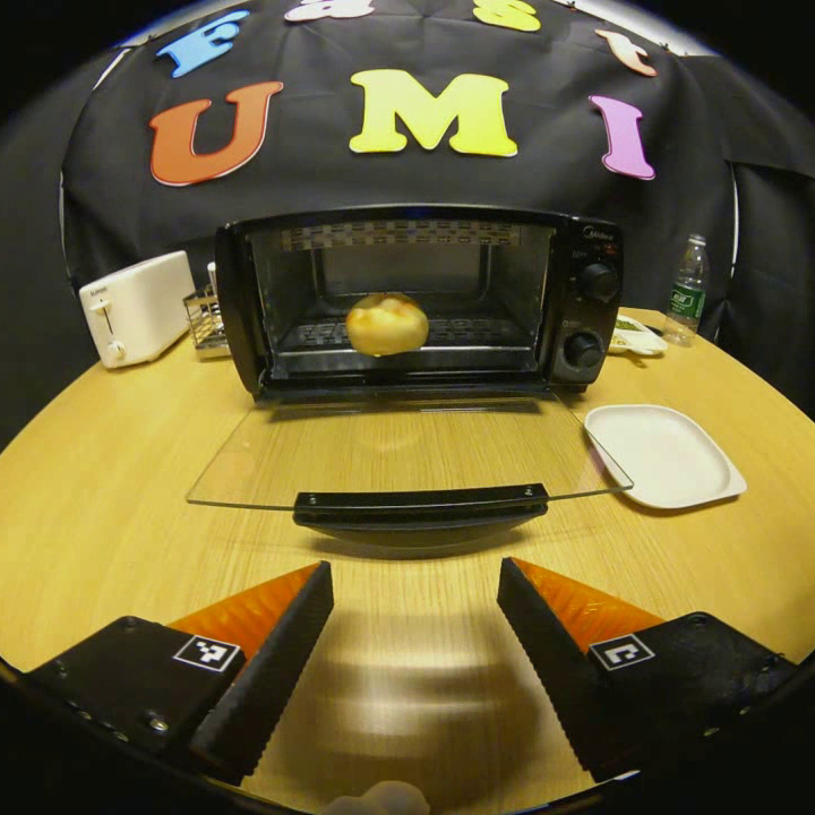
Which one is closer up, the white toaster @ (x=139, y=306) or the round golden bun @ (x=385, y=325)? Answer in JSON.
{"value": "round golden bun"}
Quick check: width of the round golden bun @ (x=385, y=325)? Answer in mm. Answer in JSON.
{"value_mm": 66}
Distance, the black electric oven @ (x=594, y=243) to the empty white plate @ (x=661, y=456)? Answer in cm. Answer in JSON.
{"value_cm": 20.3}
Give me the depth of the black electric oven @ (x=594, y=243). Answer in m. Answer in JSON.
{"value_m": 0.224}
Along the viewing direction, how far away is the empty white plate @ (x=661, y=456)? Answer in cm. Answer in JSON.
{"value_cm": 25.3}
